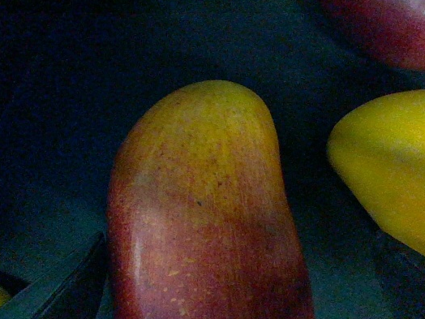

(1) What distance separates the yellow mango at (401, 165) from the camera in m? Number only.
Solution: 0.102
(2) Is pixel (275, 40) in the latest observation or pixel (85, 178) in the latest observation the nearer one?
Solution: pixel (85, 178) in the latest observation
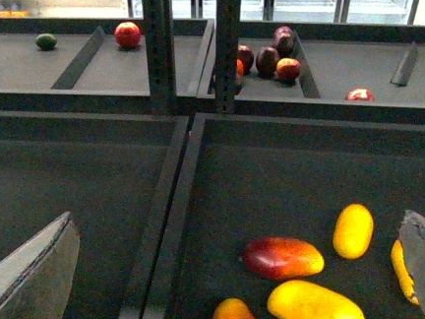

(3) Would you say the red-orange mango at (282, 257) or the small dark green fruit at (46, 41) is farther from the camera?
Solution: small dark green fruit
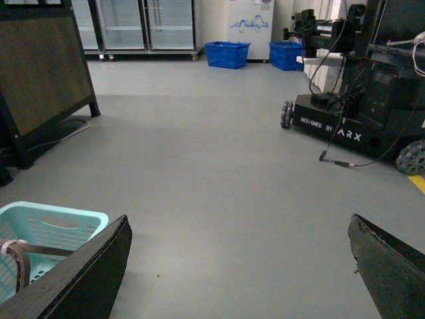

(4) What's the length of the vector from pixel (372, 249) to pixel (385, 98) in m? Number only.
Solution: 1.219
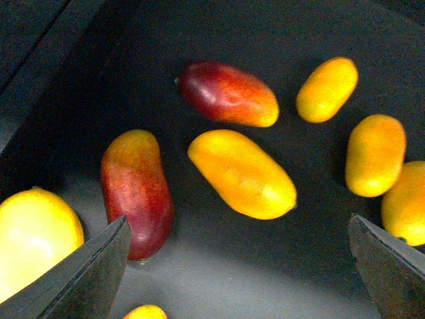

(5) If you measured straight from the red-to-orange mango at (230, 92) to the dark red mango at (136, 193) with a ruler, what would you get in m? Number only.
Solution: 0.138
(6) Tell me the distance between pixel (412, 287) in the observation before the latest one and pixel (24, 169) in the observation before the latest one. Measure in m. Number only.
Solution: 1.369
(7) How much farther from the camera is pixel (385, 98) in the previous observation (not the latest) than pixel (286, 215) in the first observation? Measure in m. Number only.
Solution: 0.979
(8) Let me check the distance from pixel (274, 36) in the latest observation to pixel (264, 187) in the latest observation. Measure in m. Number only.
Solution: 0.257
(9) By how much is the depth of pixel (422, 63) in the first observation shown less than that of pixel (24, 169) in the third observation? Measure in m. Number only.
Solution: 1.007
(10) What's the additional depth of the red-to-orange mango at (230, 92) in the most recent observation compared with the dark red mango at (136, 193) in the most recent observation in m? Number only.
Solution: 0.051
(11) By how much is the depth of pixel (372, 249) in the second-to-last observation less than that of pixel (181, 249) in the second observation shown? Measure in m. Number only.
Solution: 0.517
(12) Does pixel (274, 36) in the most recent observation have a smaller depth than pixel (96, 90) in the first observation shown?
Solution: no
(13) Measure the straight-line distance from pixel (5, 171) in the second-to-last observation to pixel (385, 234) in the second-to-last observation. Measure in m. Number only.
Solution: 1.284
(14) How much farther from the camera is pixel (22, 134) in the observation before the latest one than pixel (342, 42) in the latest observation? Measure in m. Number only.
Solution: 0.689
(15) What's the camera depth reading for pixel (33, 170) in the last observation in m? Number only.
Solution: 0.244
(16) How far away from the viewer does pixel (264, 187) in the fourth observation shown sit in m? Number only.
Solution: 0.248
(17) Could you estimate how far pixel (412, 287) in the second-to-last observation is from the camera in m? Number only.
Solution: 0.072
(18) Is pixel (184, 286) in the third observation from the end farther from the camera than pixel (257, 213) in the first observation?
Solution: yes
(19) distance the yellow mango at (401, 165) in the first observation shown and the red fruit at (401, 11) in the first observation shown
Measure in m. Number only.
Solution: 0.054
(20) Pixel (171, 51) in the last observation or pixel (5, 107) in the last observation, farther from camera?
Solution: pixel (171, 51) in the last observation
